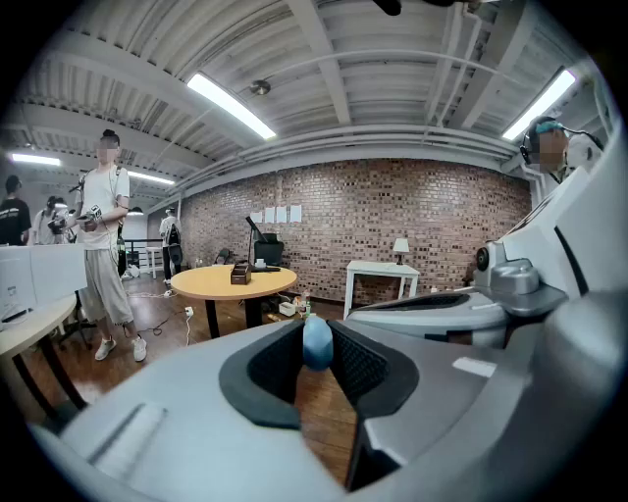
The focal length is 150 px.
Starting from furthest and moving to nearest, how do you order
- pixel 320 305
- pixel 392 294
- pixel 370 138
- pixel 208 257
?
pixel 208 257
pixel 320 305
pixel 392 294
pixel 370 138

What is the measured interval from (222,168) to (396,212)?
11.703 feet

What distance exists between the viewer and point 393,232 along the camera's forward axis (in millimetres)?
2042

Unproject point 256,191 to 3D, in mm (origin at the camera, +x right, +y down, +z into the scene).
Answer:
(-1187, -1188, 2845)

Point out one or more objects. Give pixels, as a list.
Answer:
- blue utility knife [316,342]

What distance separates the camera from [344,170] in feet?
7.37

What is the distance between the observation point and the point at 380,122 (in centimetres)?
178.4

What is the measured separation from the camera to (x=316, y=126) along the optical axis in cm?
214.9

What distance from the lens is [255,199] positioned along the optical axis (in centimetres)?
285.7

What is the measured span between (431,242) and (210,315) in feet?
9.20

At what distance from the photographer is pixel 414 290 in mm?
1476

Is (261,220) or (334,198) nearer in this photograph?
(334,198)

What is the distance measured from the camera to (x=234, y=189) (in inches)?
121.35

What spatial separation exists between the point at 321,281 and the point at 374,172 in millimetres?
1988

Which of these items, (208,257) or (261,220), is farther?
(208,257)

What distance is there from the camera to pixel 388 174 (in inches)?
79.90

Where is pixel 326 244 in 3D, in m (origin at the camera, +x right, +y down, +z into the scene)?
(0.200, -0.069, 2.391)

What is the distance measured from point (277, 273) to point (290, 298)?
1448mm
